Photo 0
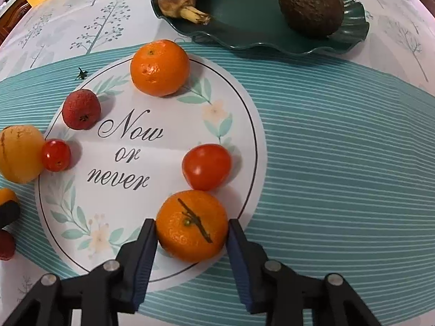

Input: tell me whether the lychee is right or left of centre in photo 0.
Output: left
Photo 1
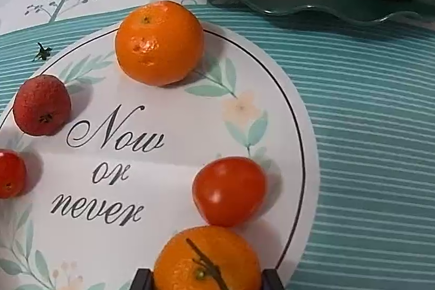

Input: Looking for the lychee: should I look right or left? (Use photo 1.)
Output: left
